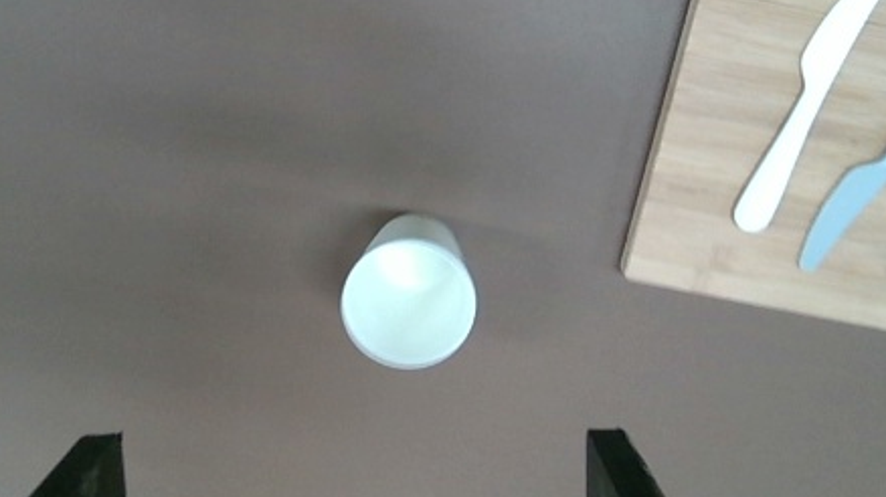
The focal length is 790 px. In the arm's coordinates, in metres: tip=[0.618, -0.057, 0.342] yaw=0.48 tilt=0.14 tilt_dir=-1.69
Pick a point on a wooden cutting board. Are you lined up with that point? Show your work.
Wooden cutting board: at (727, 136)
Spot straight below the gripper: (428, 126)
Gap right in the image ≈ 0.185 m
Gap up in the image ≈ -0.005 m
Image right, in the arm's axes = (cos(yaw), sin(yaw)) = (cos(0.48), sin(0.48)) = (0.887, 0.462)
Image up, in the arm's axes = (-sin(yaw), cos(yaw)) = (-0.462, 0.887)
Move = gap right × image right + gap up × image up = 0.185 × (0.887, 0.462) + (-0.005) × (-0.462, 0.887) = (0.166, 0.081) m
New position = tip + move = (0.618, -0.057) + (0.166, 0.081) = (0.784, 0.024) m
Distance to move = √(0.166² + 0.081²) = 0.185 m
Lined up (within 0.02 m)? 0.185 ≥ 0.02, so no
